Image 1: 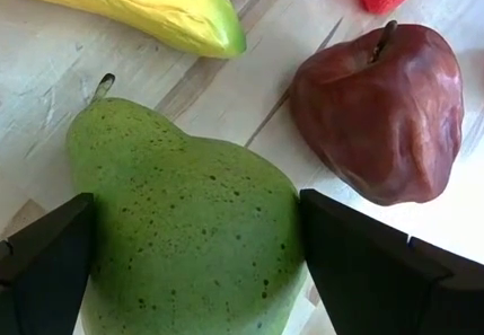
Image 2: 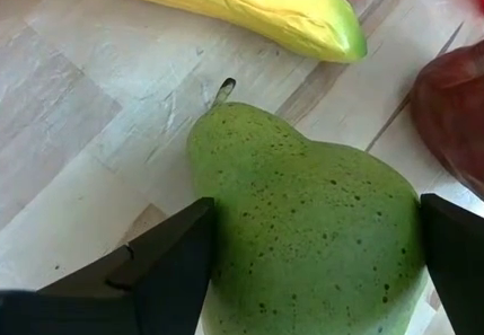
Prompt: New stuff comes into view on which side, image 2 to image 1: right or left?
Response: Right

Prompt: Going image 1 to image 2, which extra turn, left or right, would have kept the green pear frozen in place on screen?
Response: Right

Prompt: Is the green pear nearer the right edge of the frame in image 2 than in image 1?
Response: Yes

